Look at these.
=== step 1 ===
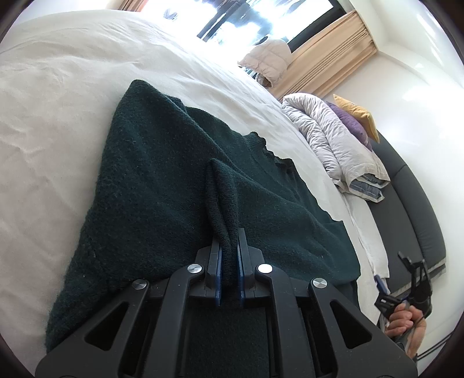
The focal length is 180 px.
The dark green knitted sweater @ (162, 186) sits 12.1 centimetres from the camera.
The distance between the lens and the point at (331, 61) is 183.1 centimetres.
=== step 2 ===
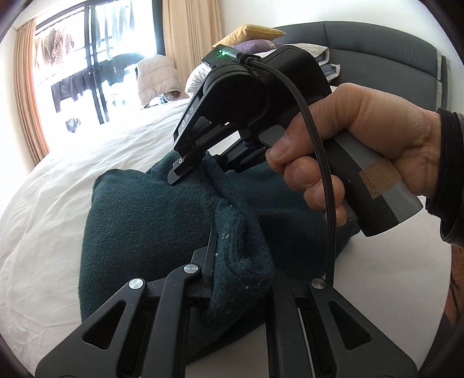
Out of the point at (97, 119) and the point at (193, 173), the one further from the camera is the point at (97, 119).
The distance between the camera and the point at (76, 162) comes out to 54.7 centimetres.
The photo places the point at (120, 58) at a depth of 184.2 centimetres.
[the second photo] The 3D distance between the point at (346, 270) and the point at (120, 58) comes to 323.6 centimetres.
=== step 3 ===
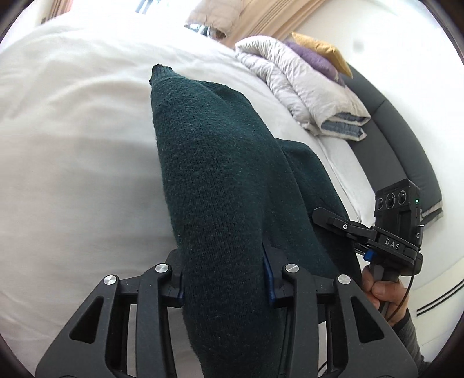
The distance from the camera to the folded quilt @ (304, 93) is 80.8 centimetres.
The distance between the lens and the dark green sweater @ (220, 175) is 10.1 centimetres.
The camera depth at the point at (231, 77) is 67.4 centimetres.
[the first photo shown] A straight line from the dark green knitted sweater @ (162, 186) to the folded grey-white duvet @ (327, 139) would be 124.1 centimetres long.
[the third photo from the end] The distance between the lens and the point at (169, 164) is 13.2 centimetres.
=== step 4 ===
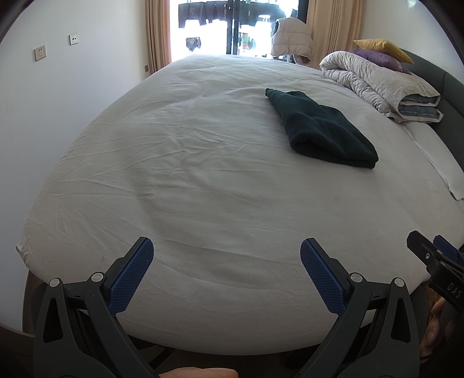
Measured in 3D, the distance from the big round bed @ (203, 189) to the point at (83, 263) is 20.8 centimetres.
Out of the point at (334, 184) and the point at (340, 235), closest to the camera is the point at (340, 235).
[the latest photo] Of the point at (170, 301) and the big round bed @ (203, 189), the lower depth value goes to the point at (170, 301).
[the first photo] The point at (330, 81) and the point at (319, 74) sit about 24.8 centimetres from each other.
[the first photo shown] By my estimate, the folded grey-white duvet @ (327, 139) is 106.2 centimetres from the camera.
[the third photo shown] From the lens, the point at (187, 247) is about 8.5 centimetres away.
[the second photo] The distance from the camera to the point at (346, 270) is 14.9 centimetres.
